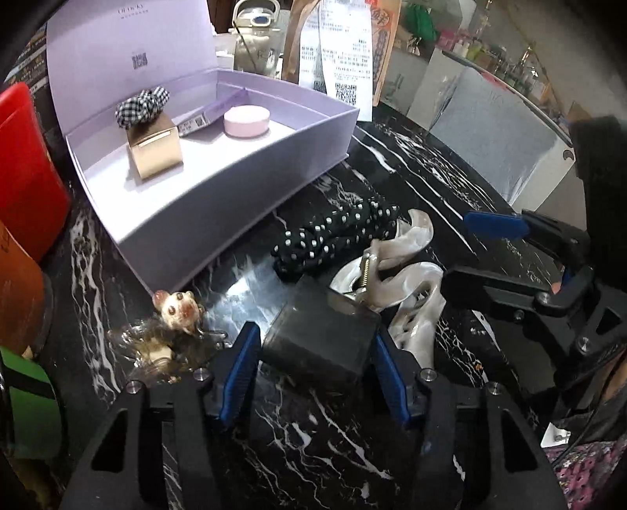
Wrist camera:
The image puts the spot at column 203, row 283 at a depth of 5.3in.
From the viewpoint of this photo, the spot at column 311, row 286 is 4.3in away.
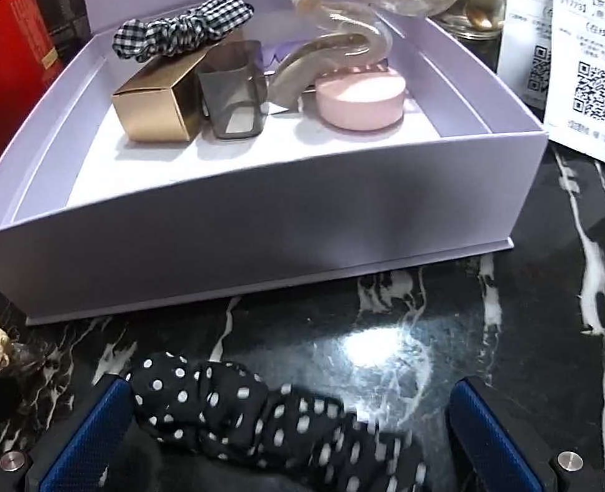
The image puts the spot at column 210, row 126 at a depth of 8.5in.
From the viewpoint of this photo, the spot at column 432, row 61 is 7.2in away.
